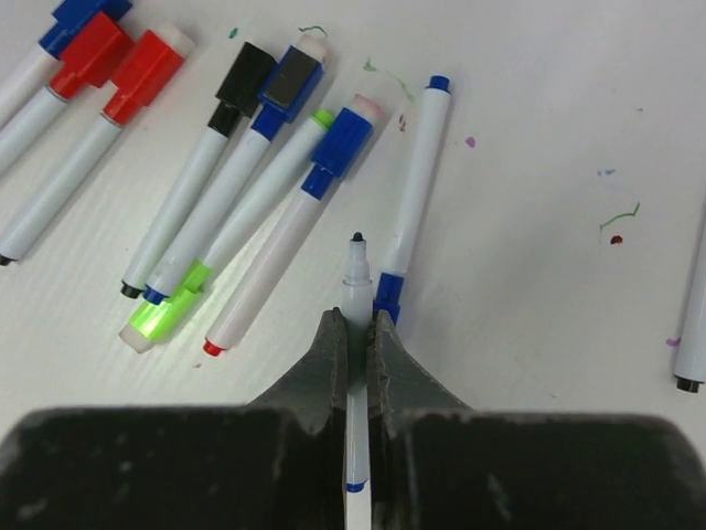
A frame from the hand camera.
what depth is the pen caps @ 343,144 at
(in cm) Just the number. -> 17.0
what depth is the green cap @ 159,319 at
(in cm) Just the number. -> 17.6
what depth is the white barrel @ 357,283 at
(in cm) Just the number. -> 13.3
